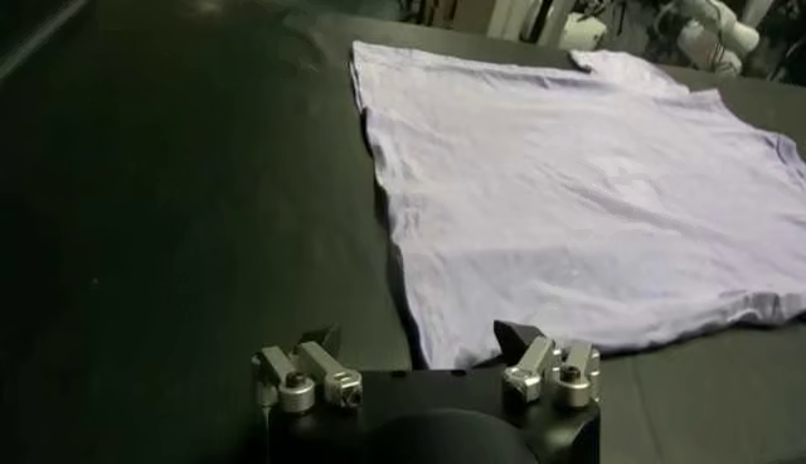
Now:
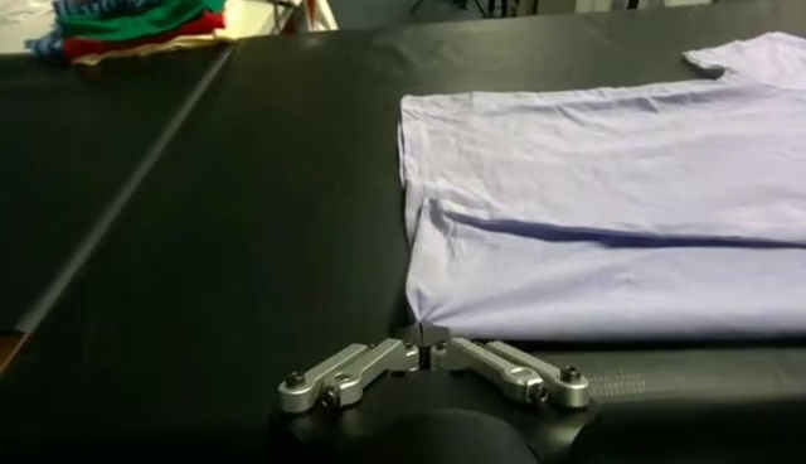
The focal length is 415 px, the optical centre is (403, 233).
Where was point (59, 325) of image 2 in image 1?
out of view
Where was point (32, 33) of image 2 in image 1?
out of view
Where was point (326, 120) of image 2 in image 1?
[215, 110]
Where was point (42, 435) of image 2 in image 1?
out of view
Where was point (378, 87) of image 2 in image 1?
[284, 80]
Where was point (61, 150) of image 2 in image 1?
out of view
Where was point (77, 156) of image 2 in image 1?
out of view
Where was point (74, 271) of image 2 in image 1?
out of view
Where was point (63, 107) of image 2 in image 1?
out of view
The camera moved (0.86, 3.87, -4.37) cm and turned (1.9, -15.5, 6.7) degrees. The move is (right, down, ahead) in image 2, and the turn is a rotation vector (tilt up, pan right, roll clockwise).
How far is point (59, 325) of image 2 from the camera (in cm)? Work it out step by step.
In image 1: out of view, so can't triangulate
Estimated depth ~ 26.7 cm
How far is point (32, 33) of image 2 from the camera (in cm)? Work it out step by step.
In image 1: out of view, so can't triangulate
Estimated depth ~ 70.4 cm
